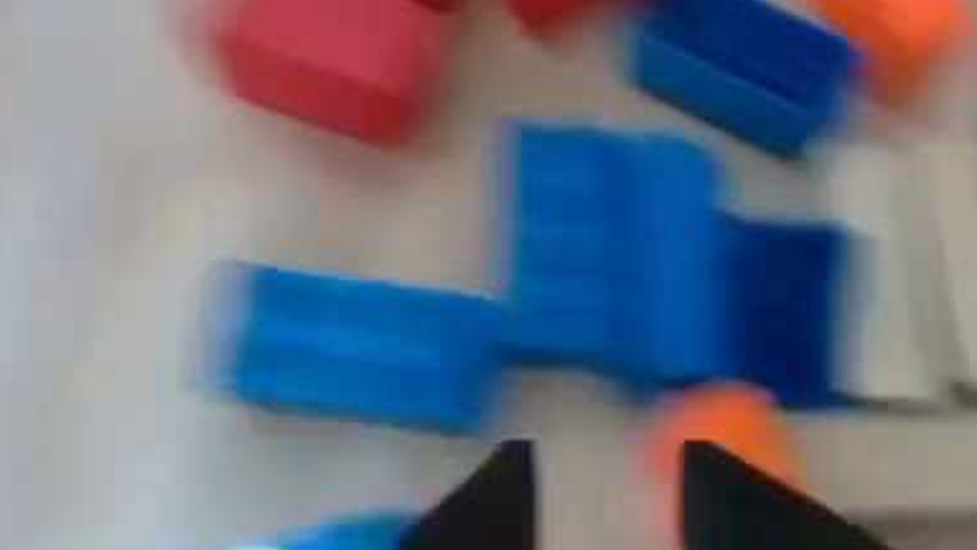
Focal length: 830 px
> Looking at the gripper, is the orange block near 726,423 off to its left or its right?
right
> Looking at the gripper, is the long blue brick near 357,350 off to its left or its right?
left
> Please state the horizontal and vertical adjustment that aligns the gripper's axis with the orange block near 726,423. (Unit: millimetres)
right: 34 millimetres; down: 27 millimetres
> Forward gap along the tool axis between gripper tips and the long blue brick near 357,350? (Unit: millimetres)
82 millimetres
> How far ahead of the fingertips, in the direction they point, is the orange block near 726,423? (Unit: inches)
2.9 inches
